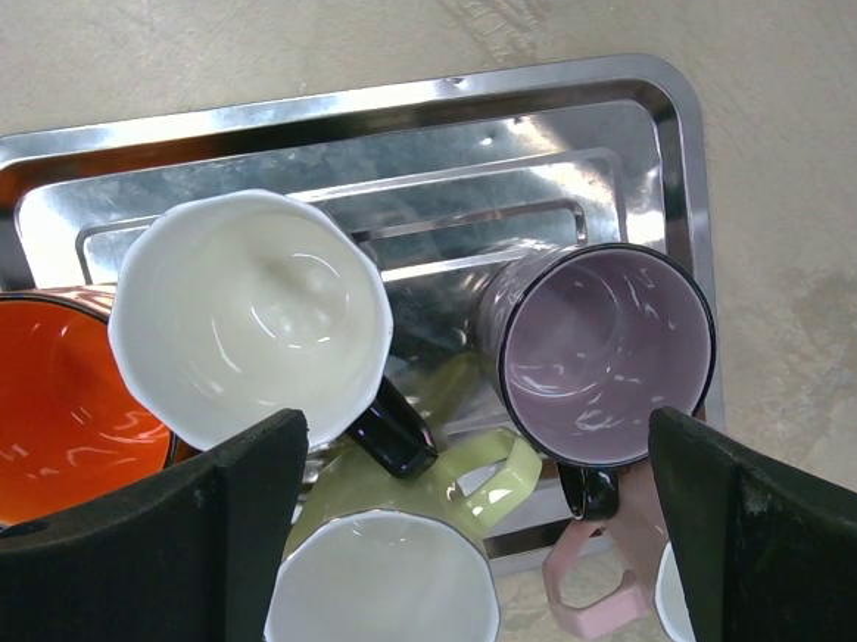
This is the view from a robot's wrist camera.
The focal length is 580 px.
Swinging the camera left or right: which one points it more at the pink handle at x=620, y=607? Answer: right
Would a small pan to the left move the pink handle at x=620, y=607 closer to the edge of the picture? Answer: yes
